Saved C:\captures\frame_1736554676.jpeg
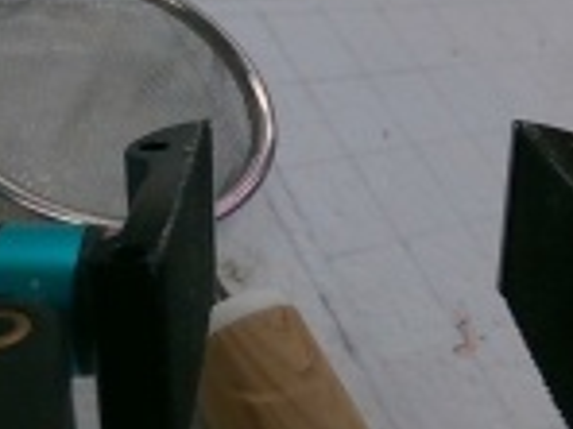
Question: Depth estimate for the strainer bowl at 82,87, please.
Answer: 6.7 in

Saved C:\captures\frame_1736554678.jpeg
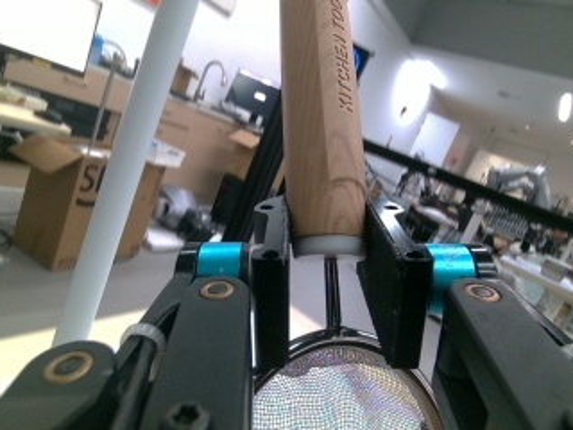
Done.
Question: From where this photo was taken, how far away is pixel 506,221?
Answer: 134.8 in

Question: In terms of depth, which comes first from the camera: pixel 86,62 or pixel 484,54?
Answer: pixel 86,62

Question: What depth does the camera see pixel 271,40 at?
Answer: 142.6 in

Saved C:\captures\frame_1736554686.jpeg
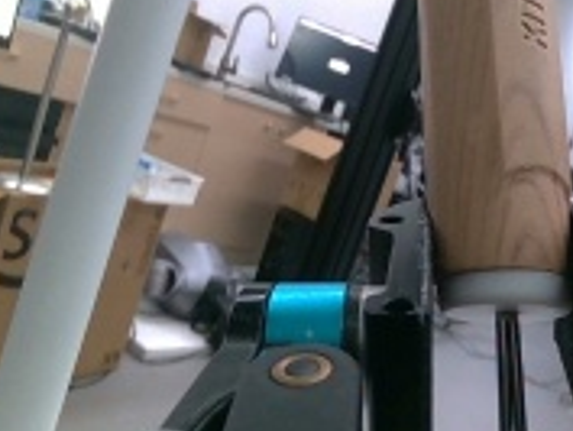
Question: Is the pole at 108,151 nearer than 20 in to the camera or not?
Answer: yes

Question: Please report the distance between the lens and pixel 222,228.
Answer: 124.8 in

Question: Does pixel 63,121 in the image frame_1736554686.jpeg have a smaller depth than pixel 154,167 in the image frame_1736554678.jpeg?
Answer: no

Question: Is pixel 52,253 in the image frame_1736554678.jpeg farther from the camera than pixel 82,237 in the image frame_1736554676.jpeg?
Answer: yes

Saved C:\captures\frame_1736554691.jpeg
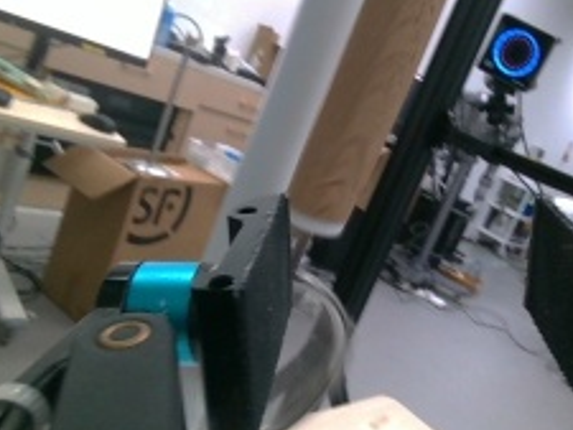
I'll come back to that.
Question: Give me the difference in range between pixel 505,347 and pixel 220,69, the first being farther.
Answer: 17.9 in

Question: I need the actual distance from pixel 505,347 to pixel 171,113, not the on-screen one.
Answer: 89.5 in

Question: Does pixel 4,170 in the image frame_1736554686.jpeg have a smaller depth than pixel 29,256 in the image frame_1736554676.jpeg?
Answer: no

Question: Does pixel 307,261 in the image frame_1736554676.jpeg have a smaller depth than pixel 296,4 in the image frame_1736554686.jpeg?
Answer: yes

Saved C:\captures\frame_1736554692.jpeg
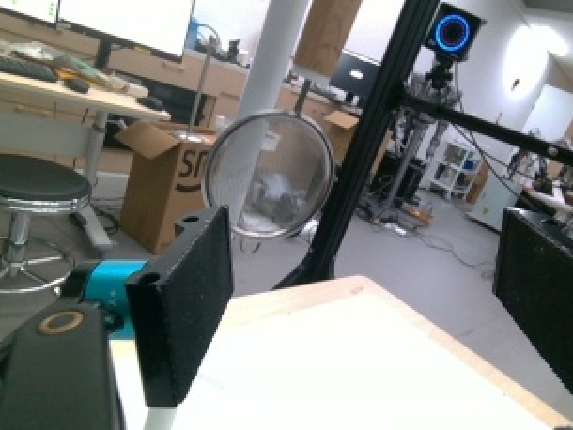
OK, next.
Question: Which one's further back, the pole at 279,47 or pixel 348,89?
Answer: pixel 348,89

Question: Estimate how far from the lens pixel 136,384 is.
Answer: 14.2 in

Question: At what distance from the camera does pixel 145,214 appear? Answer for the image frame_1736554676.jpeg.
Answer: 3.2 in

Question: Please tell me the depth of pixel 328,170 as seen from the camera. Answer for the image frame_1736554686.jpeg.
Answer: 122.5 in

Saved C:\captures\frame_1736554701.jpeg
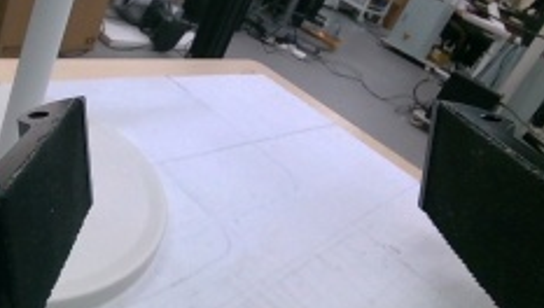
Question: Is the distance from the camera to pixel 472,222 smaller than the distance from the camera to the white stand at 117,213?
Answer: yes

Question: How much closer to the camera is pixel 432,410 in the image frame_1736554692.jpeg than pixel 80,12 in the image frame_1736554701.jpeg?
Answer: 54.0 in

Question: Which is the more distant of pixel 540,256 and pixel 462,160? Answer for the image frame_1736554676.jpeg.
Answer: pixel 462,160

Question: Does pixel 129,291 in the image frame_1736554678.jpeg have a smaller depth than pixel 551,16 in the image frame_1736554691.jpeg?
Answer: yes

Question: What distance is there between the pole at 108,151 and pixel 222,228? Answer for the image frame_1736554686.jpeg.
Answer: 117.4 in

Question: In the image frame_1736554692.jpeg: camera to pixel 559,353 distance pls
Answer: 3.0 in

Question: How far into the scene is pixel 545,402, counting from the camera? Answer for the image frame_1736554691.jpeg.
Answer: 101.4 in

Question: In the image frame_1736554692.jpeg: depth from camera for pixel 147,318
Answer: 2.7 in

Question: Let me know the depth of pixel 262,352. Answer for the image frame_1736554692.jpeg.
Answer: 18.7 in

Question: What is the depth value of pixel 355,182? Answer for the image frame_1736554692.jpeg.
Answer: 57.0 in

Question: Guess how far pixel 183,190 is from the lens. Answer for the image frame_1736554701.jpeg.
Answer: 15.2 in

